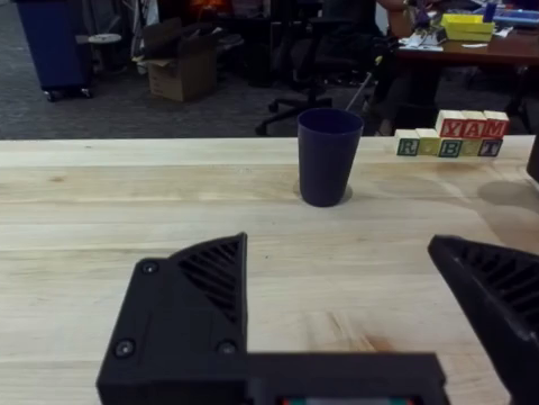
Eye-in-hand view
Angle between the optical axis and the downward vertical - 54°
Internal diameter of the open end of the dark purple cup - 6.9 centimetres
